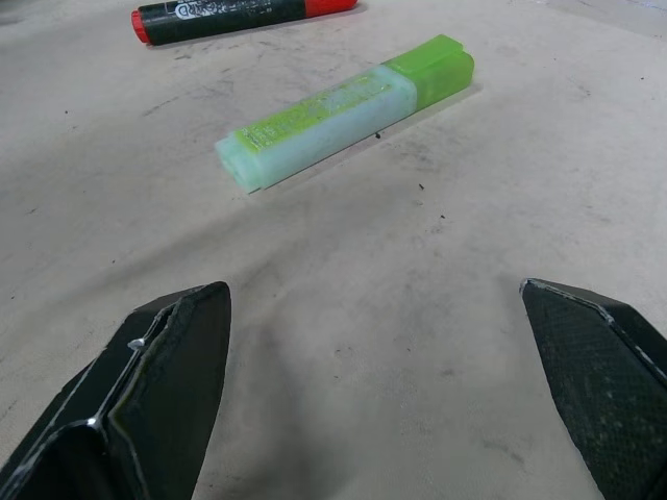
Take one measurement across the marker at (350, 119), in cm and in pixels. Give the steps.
True size ≈ 2.3 cm
Edges: (336, 87), (360, 140)
Size in the image = sqrt((360 - 336)^2 + (140 - 87)^2) = 58 px
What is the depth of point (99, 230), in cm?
13.1
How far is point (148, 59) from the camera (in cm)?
20.7
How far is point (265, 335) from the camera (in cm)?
10.6
